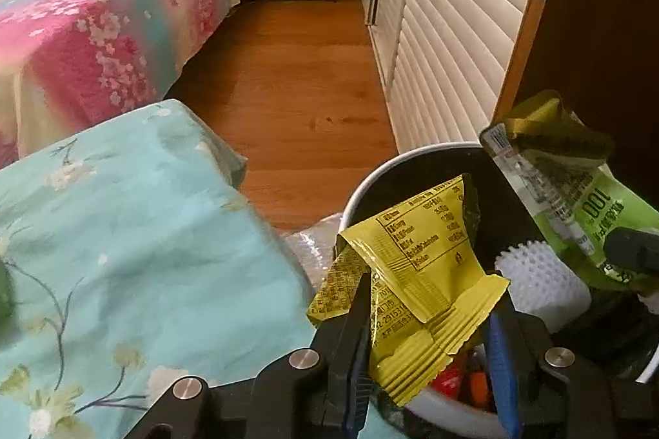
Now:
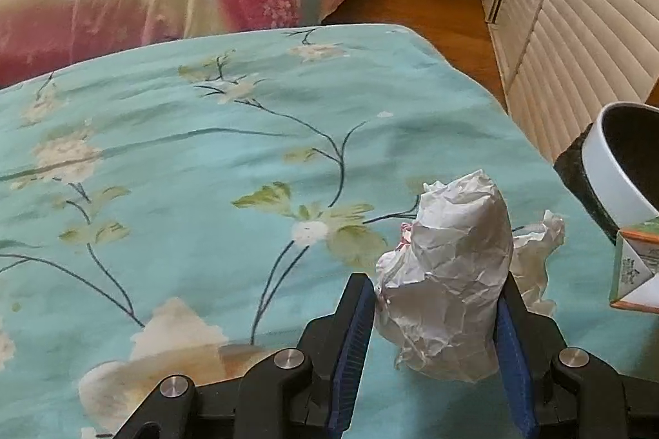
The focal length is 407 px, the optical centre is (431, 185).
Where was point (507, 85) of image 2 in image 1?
[388, 91]
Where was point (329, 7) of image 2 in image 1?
[190, 50]
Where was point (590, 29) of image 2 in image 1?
[447, 22]
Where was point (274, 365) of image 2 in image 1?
on the gripper
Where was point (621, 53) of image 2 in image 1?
[476, 46]
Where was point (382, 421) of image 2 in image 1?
out of view
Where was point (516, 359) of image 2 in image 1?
on the gripper
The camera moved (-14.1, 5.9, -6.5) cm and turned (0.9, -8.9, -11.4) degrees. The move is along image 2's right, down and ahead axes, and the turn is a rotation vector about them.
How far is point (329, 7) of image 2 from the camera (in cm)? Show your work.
Same point in image 1: (190, 50)
Lens distortion: too large to triangulate
Depth ≈ 113.9 cm
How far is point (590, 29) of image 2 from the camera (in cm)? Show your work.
Same point in image 1: (447, 22)
Lens distortion: too large to triangulate
Depth ≈ 78.2 cm
